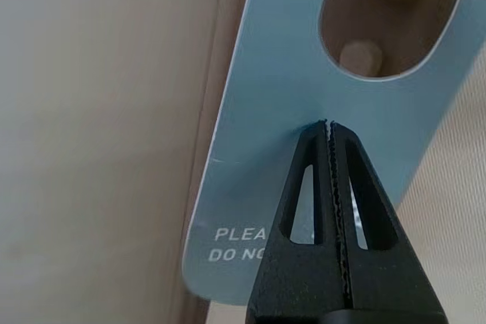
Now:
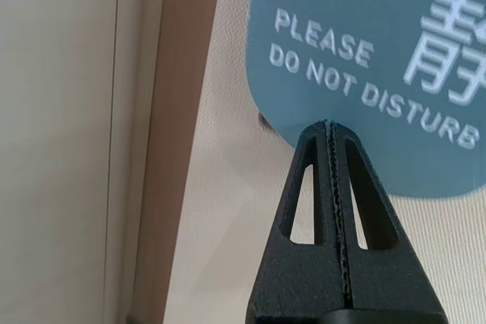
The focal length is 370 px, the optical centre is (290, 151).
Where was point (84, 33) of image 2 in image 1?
[179, 100]
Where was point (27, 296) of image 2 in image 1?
[114, 300]
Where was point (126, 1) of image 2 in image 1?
[212, 76]
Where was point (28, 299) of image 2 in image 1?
[114, 303]
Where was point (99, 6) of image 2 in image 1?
[191, 81]
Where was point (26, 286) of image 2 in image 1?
[114, 292]
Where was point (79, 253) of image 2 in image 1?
[156, 271]
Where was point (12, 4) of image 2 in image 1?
[133, 83]
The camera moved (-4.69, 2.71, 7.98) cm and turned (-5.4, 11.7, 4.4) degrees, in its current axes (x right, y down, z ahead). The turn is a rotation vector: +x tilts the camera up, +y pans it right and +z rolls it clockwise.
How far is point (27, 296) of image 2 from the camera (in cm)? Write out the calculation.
Same point in image 1: (114, 300)
Lens distortion: small
With the camera's turn undone = (114, 300) rotated by (5.4, -11.7, -4.4) degrees = (31, 294)
Disparity in x = 31 − 27 = 4 px, too small to triangulate
Depth by eye ≈ 55.4 cm
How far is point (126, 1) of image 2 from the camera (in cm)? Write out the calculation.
Same point in image 1: (212, 76)
Lens distortion: small
With the camera's turn undone = (212, 76) rotated by (5.4, -11.7, -4.4) degrees = (118, 42)
Disparity in y = 42 − 1 = 41 px
Pixels from centre = 42 − 151 = -109 px
Depth = (focal length × move down − pixels from centre × move ahead) / disparity = (370 × 2.71 − (-109) × 7.98) / 41 = (1002.7 − (-869.82)) / 41 = 1872.52 / 41 = 45.7 cm
